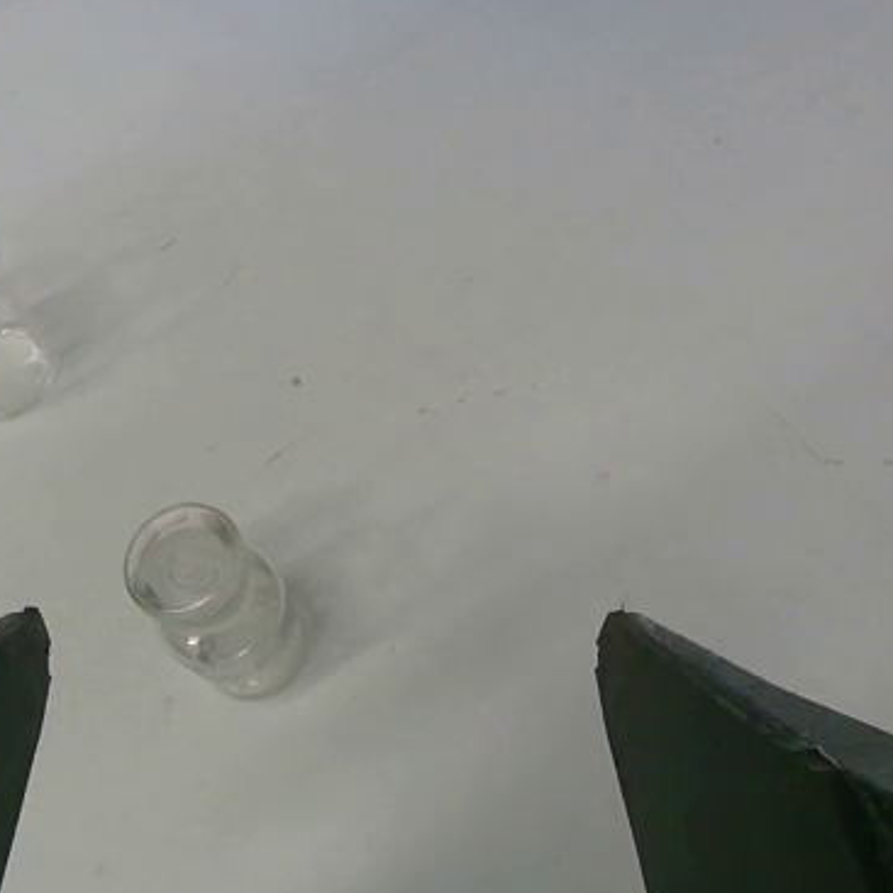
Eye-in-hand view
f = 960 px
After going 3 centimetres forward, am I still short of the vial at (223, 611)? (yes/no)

Yes

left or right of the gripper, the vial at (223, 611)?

Left for the vial at (223, 611).

